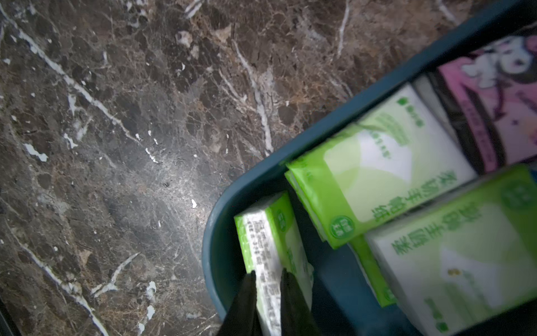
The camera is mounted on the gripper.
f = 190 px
Distance from the claw tips to the green pack at 270,241 is estimated at 1.8 centimeters.
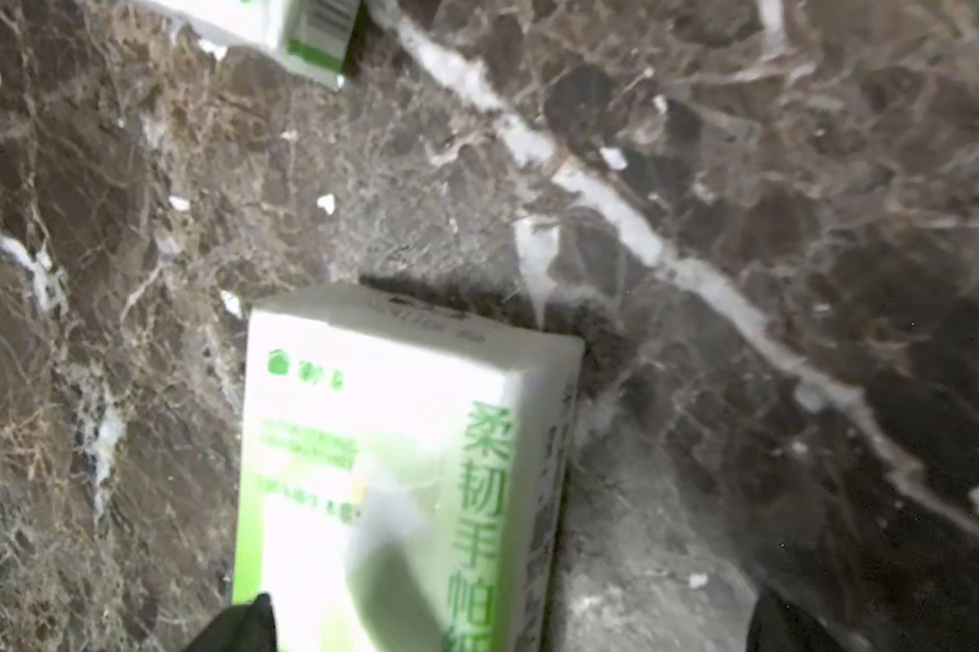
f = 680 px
Distance from the claw tips to the green pocket-tissue pack at 392,515 is estimated at 2.4 centimeters.
